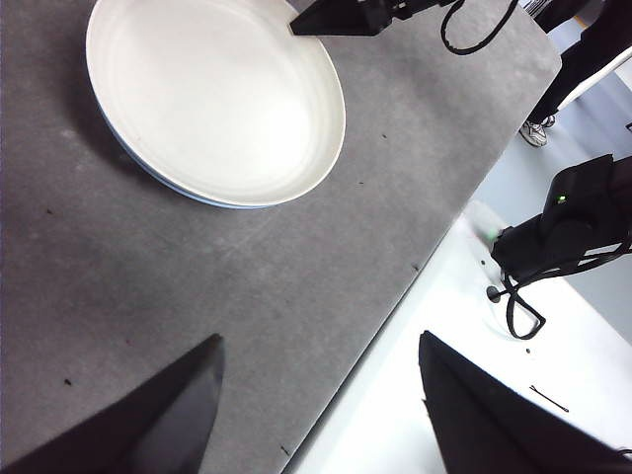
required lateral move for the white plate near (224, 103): left
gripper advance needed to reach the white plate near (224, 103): 0.34 meters
